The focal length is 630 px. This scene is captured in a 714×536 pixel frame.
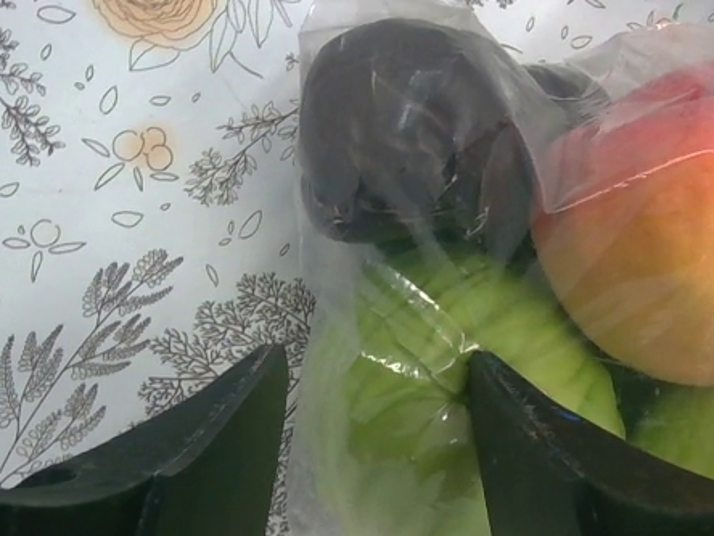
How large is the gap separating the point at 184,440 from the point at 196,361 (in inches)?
4.98

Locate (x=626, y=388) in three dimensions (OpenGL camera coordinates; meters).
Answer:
(0.067, -0.030, -0.153)

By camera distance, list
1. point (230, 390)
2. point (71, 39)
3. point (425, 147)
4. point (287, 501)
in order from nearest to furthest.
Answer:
1. point (230, 390)
2. point (425, 147)
3. point (71, 39)
4. point (287, 501)

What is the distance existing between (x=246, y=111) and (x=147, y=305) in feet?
0.23

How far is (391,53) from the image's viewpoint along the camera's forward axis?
147 millimetres

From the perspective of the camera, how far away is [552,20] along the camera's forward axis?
0.24m

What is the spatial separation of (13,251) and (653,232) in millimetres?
178

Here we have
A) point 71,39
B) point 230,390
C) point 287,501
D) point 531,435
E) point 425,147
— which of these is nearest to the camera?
point 531,435

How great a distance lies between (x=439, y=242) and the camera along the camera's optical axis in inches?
5.85

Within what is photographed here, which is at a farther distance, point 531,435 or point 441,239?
point 441,239

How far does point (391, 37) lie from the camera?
5.86 inches

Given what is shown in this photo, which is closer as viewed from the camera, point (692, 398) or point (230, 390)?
point (230, 390)

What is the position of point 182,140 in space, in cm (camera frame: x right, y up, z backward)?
(-5.6, 4.1, -20.5)

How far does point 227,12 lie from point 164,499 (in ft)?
0.58

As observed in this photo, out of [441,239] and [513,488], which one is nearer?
[513,488]

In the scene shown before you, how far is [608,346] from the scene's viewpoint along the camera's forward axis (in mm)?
148

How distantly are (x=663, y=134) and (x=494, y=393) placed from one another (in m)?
0.07

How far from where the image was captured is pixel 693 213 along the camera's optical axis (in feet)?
0.43

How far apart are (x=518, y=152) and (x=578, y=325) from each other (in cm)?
4.4

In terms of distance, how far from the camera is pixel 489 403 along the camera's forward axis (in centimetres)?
11.8

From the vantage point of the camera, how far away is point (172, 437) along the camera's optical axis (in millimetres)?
91

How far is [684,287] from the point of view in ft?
0.44

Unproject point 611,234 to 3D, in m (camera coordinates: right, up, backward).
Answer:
(0.057, 0.008, -0.138)
